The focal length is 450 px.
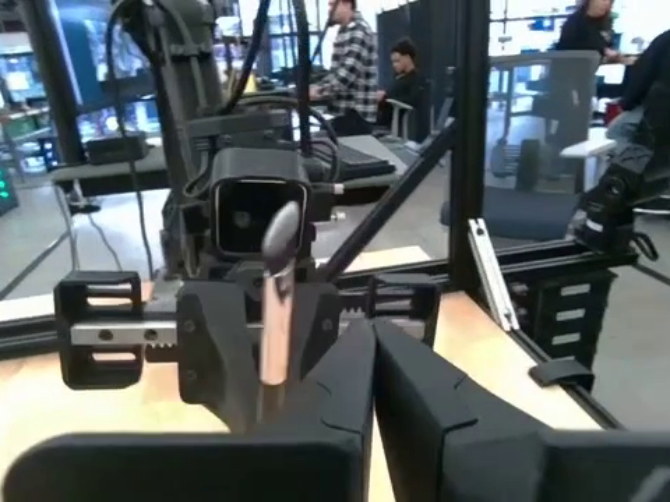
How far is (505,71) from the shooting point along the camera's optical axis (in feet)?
7.101

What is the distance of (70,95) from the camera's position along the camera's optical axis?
2.912 feet

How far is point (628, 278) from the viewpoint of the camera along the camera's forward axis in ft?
7.830

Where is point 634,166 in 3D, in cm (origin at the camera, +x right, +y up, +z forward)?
(41.8, 11.8, 63.8)

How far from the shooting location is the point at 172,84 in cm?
34.7

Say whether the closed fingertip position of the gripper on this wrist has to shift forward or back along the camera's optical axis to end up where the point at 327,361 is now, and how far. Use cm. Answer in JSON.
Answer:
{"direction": "back", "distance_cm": 2.9}

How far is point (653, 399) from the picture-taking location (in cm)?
156.7

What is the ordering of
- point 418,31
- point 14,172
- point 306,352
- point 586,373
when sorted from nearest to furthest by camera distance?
point 306,352
point 586,373
point 418,31
point 14,172

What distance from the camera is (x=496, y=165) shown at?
7.334 feet

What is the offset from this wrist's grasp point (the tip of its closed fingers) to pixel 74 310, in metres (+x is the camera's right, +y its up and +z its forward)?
(-0.131, -0.008, 0.100)

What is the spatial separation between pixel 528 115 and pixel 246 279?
2.170m

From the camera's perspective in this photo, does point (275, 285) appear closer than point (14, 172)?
Yes

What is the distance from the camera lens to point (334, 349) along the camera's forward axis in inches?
3.43

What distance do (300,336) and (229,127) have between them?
14.4 centimetres

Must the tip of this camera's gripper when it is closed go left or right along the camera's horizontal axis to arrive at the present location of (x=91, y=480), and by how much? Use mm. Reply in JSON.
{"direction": "left", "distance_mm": 27}

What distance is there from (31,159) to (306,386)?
5.614m

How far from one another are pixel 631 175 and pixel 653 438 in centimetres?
72.5

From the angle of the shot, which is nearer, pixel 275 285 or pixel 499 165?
pixel 275 285

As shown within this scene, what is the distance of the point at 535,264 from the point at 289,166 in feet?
1.805

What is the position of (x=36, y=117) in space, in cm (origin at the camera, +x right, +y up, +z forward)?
(-309.4, 138.3, 458.7)

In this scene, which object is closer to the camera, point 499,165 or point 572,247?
point 572,247

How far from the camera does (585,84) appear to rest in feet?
6.085

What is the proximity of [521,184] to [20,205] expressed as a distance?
15.245 ft

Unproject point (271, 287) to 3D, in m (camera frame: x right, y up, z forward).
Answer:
(-0.019, -0.011, 0.132)

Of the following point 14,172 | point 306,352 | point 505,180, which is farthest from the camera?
point 14,172

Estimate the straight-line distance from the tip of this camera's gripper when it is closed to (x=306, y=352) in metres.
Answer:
0.099

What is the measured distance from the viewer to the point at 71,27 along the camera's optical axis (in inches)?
34.13
